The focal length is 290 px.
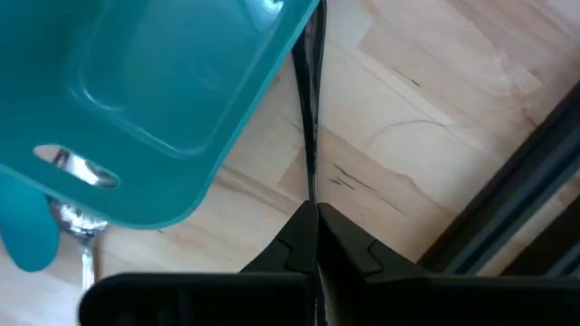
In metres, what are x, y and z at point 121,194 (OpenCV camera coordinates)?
(-0.072, 0.013, 0.125)

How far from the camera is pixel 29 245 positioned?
0.565ft

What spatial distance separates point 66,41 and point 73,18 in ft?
0.037

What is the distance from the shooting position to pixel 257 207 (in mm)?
181

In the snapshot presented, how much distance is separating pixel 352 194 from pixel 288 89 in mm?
74

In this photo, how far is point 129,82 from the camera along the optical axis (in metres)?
0.153

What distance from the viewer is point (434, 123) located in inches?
6.68

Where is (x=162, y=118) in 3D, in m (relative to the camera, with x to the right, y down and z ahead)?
(-0.069, -0.025, 0.159)

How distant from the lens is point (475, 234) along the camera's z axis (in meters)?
0.174

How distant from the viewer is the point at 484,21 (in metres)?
0.154

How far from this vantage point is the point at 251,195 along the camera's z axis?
0.178 metres

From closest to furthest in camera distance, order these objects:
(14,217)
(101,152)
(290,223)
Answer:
(290,223) < (101,152) < (14,217)

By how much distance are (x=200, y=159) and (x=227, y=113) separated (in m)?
0.029

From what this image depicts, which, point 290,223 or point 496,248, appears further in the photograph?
point 496,248

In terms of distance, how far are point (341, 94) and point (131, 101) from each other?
113mm

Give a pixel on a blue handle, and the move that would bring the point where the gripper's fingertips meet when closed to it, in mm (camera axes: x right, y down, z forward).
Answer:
[29, 232], offset (-166, 22, 65)

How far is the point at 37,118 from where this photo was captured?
13.0 centimetres

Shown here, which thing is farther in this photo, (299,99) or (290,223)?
(299,99)
